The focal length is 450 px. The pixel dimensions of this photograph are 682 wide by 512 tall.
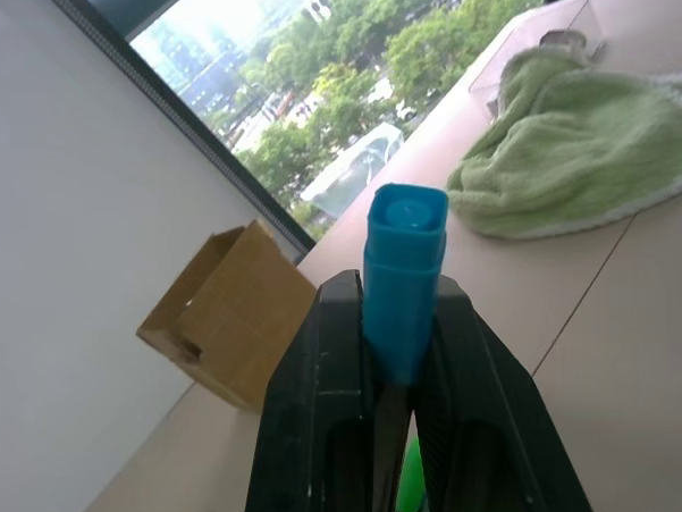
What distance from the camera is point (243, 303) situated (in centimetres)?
37.9

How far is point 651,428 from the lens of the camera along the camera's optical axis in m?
0.222

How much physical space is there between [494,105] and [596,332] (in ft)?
1.107

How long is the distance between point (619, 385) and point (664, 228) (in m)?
0.118

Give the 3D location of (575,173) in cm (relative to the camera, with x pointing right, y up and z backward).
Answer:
(16.8, 6.0, -31.9)

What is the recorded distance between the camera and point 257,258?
386 mm

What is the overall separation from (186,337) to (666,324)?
0.331 metres

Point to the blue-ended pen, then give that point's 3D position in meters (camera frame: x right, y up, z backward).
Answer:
[405, 265], at (0.009, -0.001, -0.063)

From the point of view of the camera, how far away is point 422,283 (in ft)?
0.209

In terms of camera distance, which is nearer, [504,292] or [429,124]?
[504,292]

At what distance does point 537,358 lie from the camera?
0.285 metres

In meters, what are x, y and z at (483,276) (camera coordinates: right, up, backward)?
(0.117, -0.017, -0.368)

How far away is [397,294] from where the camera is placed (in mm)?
64

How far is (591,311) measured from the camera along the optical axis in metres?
0.285

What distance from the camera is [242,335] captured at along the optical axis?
381 mm

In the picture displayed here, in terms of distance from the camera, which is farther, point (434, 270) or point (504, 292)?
point (504, 292)

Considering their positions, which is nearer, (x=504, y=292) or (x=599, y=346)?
(x=599, y=346)

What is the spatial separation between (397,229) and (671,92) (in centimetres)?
39.5
